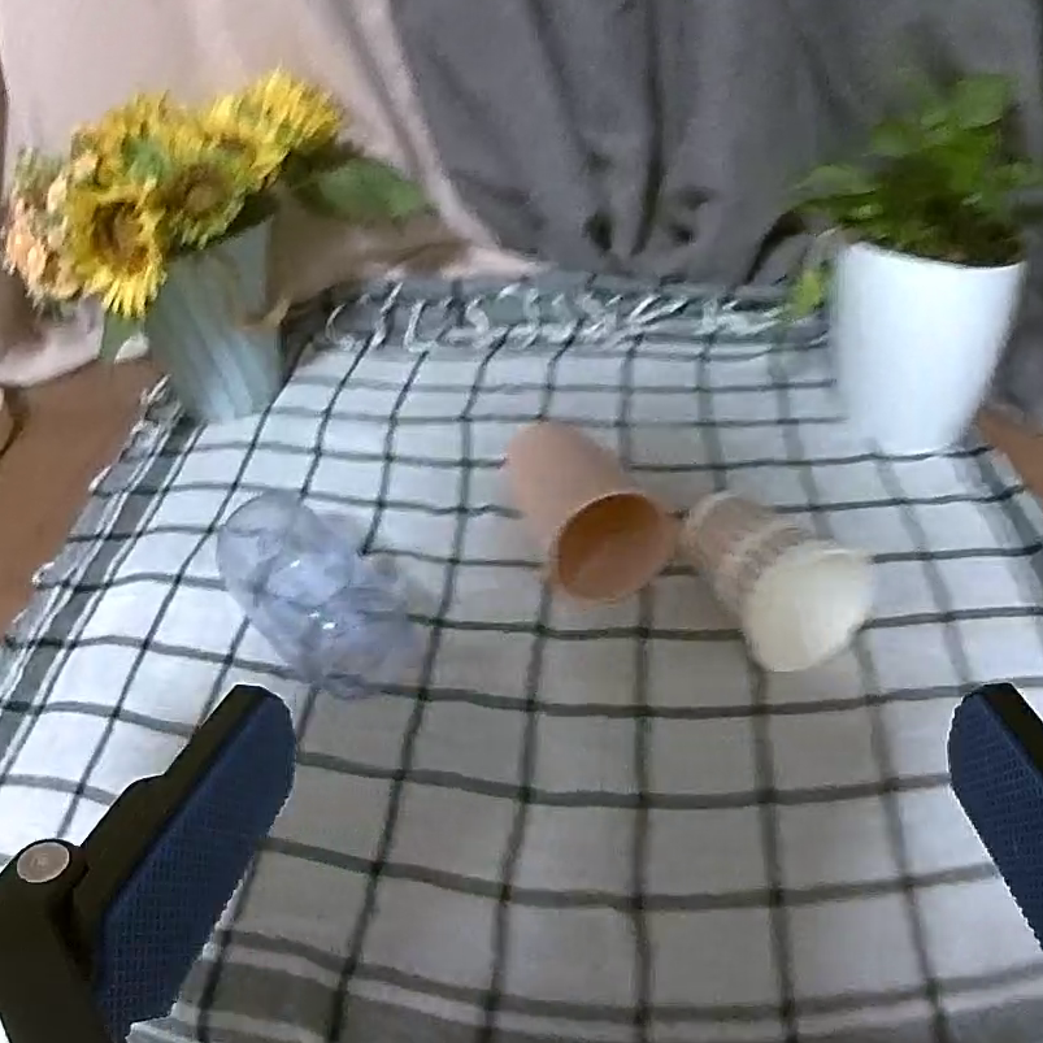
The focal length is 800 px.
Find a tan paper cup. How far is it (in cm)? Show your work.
Pixel: (604, 534)
Edges: (508, 449), (647, 582)
Size in the image = sqrt((647 - 508)^2 + (582 - 449)^2) = 192 px
Physical size ≈ 12.1 cm
Depth = focal length * physical size / size in the image = 800 * 12.1 / 192 = 50.4 cm
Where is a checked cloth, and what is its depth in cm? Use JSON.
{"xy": [590, 886], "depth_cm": 31.3}
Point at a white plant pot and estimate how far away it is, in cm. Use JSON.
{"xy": [921, 329], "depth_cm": 51.0}
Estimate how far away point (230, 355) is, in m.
0.60
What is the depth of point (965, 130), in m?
0.46
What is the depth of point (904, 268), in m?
0.48
